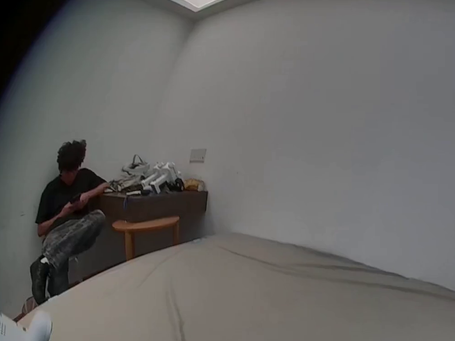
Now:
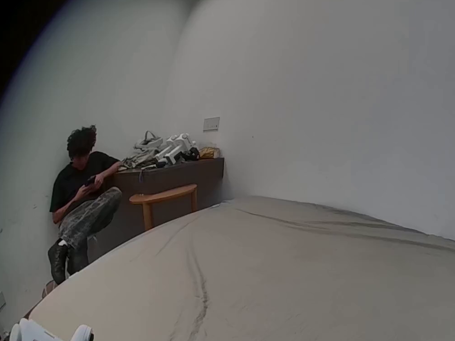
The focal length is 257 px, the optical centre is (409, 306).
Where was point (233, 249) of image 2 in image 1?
[212, 289]
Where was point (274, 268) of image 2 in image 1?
[254, 312]
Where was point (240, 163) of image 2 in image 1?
[224, 197]
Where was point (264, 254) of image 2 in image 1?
[243, 297]
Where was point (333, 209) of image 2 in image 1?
[314, 251]
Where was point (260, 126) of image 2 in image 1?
[245, 162]
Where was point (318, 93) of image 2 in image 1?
[303, 132]
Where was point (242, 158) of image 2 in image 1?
[226, 193]
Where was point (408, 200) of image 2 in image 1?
[388, 243]
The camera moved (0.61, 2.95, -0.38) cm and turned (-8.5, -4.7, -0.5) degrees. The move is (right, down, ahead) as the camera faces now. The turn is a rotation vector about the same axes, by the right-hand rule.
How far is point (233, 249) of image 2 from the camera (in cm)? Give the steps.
In image 1: (212, 289)
Lens distortion: too large to triangulate
Estimated depth ≈ 76.8 cm
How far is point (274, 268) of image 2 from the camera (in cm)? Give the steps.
In image 1: (254, 312)
Lens distortion: too large to triangulate
Estimated depth ≈ 73.1 cm
